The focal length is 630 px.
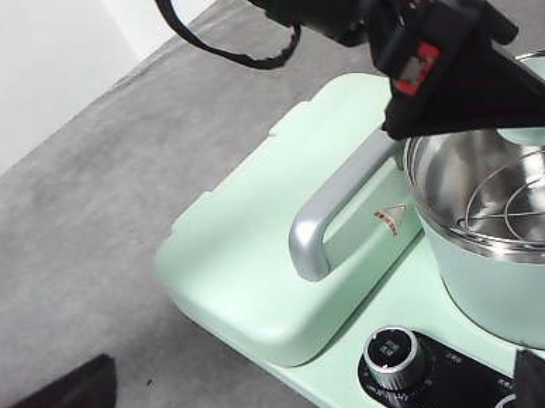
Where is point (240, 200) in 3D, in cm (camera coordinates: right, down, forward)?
(-2.6, -0.3, 51.6)

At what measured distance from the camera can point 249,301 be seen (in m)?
0.43

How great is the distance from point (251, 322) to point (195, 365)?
135 millimetres

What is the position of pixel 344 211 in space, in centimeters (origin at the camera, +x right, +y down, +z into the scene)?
(4.8, 0.5, 42.0)

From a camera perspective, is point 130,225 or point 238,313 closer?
point 238,313

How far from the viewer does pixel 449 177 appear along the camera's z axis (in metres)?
0.39

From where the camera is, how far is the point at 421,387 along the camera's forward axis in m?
0.36

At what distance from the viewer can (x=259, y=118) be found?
2.518 ft

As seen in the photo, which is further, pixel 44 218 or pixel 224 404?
pixel 44 218

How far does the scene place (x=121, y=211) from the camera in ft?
2.42

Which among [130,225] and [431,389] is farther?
[130,225]

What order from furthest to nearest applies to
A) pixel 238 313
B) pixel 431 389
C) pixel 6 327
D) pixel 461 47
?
1. pixel 6 327
2. pixel 238 313
3. pixel 431 389
4. pixel 461 47

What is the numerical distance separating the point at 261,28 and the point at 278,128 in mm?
445

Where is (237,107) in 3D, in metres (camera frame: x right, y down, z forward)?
(-0.044, -0.122, 0.808)

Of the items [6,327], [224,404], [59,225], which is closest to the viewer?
[224,404]

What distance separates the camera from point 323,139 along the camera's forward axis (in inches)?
20.82

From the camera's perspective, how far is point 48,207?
80.9 cm

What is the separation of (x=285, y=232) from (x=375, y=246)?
0.234 ft

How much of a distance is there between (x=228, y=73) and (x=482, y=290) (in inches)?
24.22

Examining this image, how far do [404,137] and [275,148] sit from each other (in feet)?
0.78

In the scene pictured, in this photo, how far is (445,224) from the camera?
1.095ft

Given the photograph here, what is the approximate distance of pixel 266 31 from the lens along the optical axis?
0.95m

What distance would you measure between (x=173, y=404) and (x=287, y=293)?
0.524 feet
